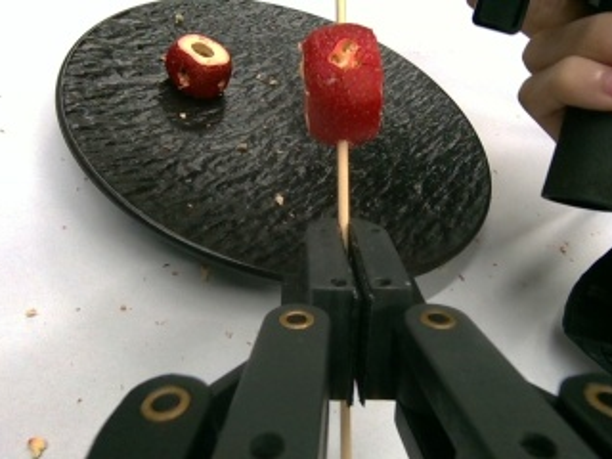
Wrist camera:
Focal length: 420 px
Distance of the surface at (x=591, y=400) from the lens? Along the camera's viewing axis, the surface at (x=591, y=400) is 5.5 centimetres out.
Please report the distance between the lens and the surface at (x=213, y=153). In camera coordinates, the surface at (x=213, y=153) has a depth of 18.3 centimetres.
how much farther is the surface at (x=131, y=87) compared to the surface at (x=161, y=226) The front-to-back separation from the surface at (x=161, y=226) back to the surface at (x=131, y=87) is 5.3 centimetres.
Is the camera closer to the surface at (x=261, y=299) than to the surface at (x=465, y=178)? yes
Looking at this photo, what's the depth of the surface at (x=44, y=67)? From the viewpoint of this photo, the surface at (x=44, y=67) is 20.4 centimetres away.
What is the distance between the surface at (x=261, y=299) and the surface at (x=465, y=178), measured point to point? The segment joining the surface at (x=261, y=299) and the surface at (x=465, y=178) has a length of 12.3 centimetres.
Next, the distance between the surface at (x=161, y=226) and the surface at (x=213, y=153). The surface at (x=161, y=226) and the surface at (x=213, y=153) are 5.7 centimetres apart.
